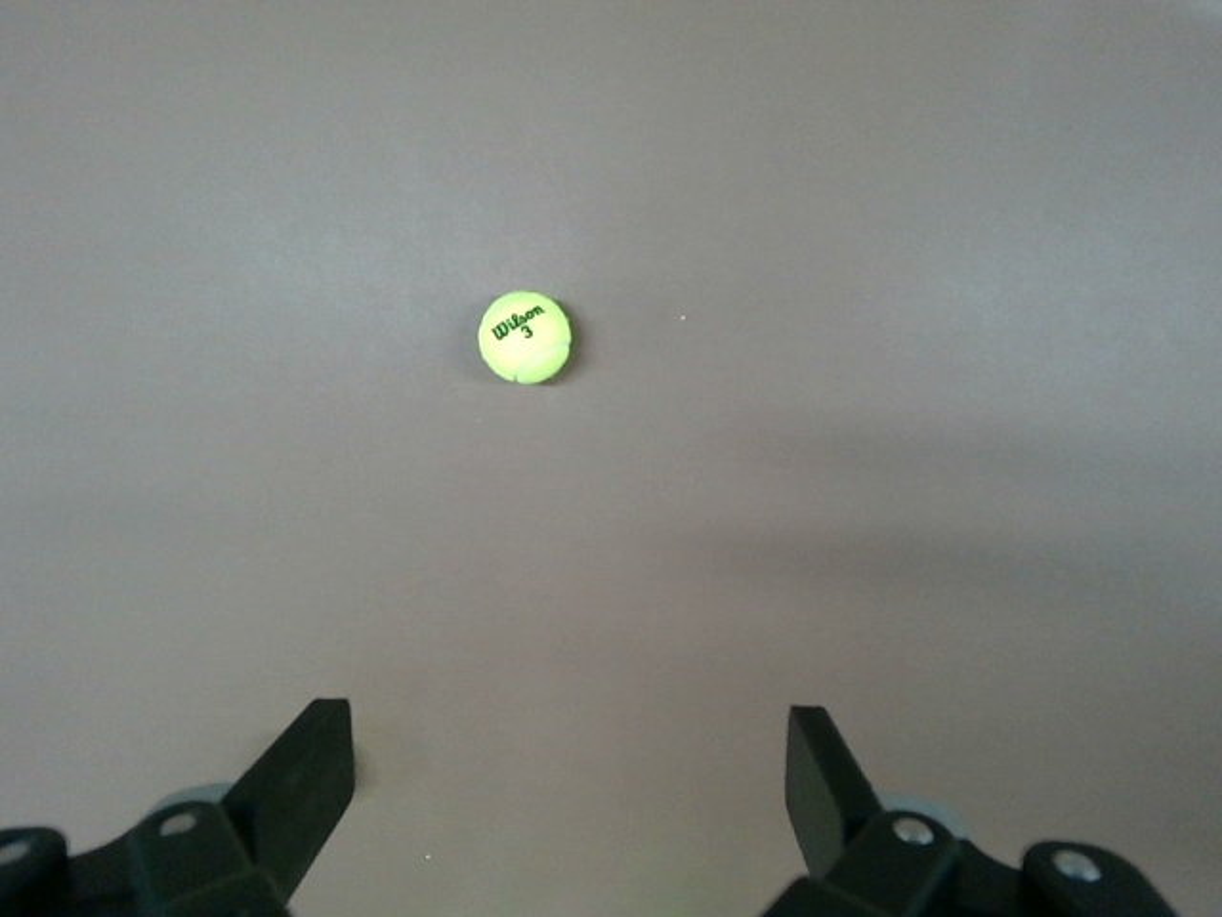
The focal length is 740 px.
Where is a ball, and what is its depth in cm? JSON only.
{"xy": [524, 329], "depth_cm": 53.6}
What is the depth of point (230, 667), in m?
0.652
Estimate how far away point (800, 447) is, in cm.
60.2
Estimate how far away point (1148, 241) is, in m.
0.567
